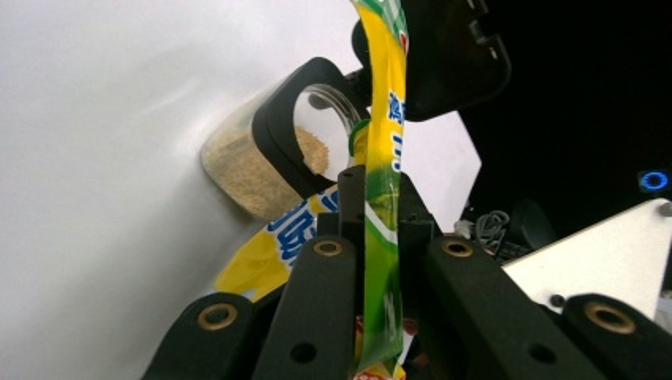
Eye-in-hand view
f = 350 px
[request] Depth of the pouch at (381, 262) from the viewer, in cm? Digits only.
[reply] 8.0
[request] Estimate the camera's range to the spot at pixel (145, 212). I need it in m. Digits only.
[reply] 0.195
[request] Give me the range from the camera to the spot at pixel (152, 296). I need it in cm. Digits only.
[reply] 19.1
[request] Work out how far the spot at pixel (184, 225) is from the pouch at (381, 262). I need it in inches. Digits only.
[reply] 6.5
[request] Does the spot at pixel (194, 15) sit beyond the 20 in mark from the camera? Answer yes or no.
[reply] no
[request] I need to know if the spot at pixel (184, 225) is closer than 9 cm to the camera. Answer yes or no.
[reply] no
